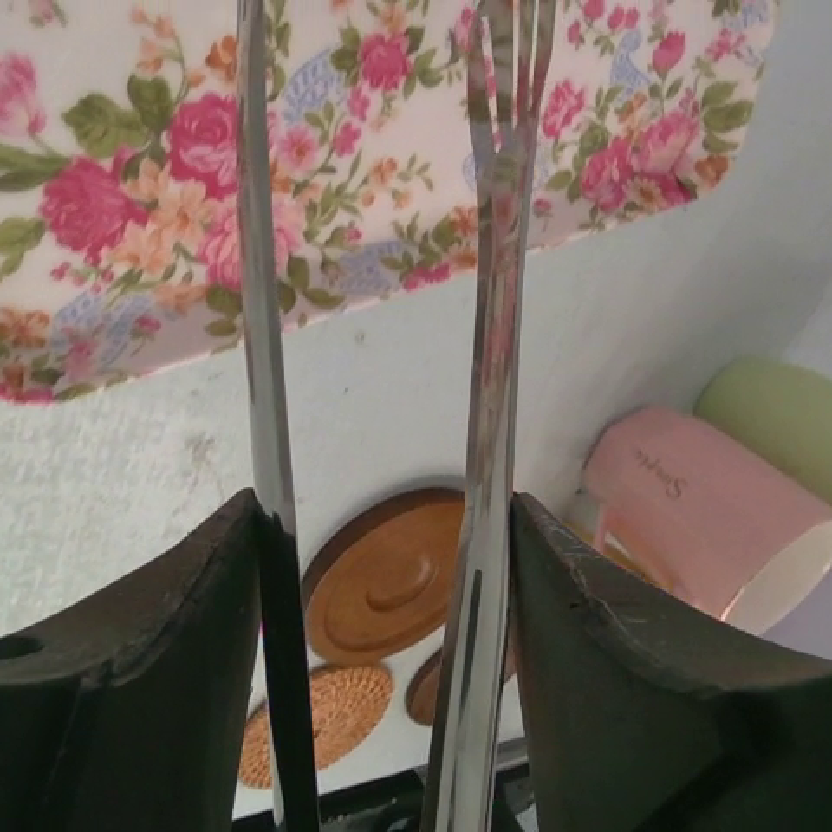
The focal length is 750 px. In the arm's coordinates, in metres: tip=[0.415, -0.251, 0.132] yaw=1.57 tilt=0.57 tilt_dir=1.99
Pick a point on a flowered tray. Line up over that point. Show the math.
Flowered tray: at (35, 113)
Where the gripper would land: (196, 273)
Error right in the picture: about -0.033 m
Error up in the picture: about 0.052 m
Picture right, in the arm's axes = (cos(yaw), sin(yaw)) = (cos(1.57), sin(1.57)) = (0.001, 1.000)
Picture up, in the arm's axes = (-sin(yaw), cos(yaw)) = (-1.000, 0.001)
Move = error right * picture right + error up * picture up = -0.033 * (0.001, 1.000) + 0.052 * (-1.000, 0.001) = (-0.052, -0.033) m
New position = tip + move = (0.415, -0.251) + (-0.052, -0.033) = (0.363, -0.284) m
Distance to move = sqrt((-0.052)^2 + (-0.033)^2) = 0.062 m
Lined up before the move (within 0.02 m)? 0.062 >= 0.02, so no
